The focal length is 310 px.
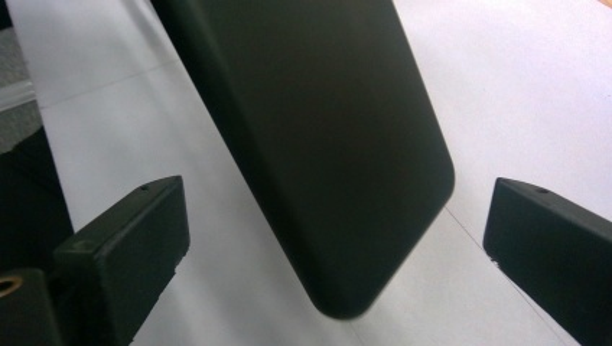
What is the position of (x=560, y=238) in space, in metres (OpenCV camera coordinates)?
(0.056, 0.015, 0.068)

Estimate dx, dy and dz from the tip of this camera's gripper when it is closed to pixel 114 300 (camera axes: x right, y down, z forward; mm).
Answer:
(-45, 18, -54)

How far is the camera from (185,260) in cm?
17.9

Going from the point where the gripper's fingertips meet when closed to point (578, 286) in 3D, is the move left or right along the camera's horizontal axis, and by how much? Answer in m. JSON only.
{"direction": "right", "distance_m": 0.048}

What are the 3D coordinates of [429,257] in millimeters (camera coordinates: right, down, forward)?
(74, 51, 186)

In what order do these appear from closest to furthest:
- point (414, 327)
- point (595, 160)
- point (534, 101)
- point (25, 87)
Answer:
point (414, 327)
point (595, 160)
point (534, 101)
point (25, 87)

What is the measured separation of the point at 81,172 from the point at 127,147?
0.102 feet

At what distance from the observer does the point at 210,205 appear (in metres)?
0.20

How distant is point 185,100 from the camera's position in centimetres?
23.3

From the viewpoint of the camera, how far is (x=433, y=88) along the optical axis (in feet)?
0.82

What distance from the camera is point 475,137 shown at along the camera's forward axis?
0.23m

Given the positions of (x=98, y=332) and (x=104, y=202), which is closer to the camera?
(x=98, y=332)

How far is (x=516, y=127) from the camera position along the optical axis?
0.775 feet

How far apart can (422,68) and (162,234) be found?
24.9 centimetres

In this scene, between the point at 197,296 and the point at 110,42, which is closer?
the point at 197,296

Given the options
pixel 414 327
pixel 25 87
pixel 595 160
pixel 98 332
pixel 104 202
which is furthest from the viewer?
pixel 25 87

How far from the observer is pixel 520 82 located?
0.851ft

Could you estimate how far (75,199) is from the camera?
0.19 m

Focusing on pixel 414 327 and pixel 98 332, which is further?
pixel 414 327

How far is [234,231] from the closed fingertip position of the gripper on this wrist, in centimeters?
9.6

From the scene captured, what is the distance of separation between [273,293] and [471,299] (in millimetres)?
111

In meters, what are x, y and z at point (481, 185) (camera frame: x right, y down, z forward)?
(0.119, 0.009, 0.211)

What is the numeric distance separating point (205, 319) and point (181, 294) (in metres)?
0.02

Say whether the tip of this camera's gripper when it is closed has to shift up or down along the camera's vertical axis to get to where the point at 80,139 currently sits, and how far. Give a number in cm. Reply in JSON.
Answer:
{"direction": "up", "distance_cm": 2.9}

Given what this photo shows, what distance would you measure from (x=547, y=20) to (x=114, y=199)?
404 millimetres

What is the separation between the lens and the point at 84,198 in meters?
0.19

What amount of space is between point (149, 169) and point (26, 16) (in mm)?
194
